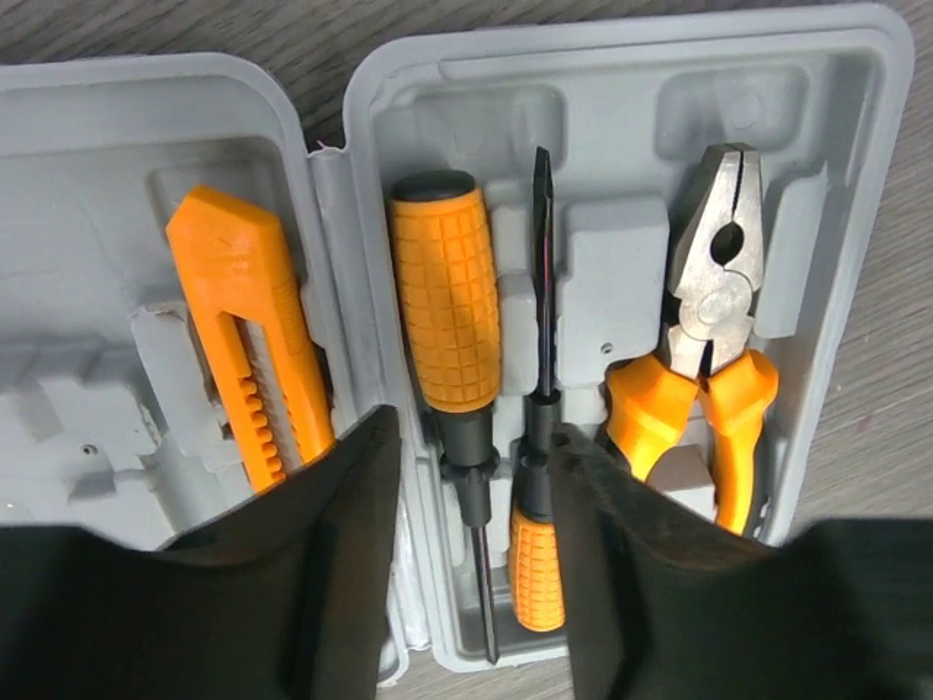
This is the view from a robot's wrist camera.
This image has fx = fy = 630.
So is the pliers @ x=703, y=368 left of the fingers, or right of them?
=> Right
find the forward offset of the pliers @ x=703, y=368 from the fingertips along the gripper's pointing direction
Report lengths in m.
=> Approximately 0.02 meters
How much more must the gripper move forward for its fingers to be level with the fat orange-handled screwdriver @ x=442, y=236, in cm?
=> Approximately 2 centimeters
